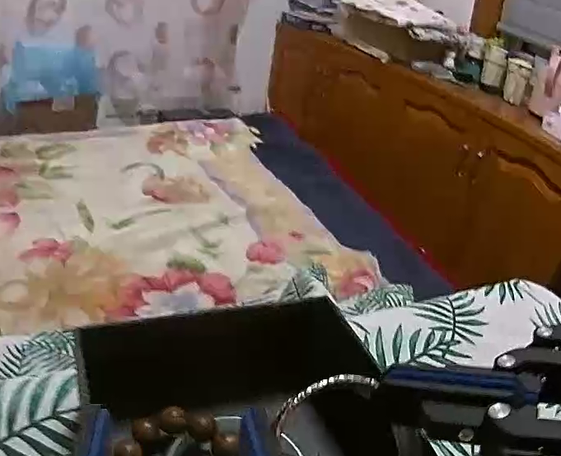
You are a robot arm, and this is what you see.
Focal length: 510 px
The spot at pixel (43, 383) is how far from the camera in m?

0.230

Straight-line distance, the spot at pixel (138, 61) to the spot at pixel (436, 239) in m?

1.309

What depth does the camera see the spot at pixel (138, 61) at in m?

1.917

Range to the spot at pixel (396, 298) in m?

0.853

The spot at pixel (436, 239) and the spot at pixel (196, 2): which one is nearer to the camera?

spot at pixel (436, 239)

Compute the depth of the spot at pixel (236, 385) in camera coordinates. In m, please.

0.246

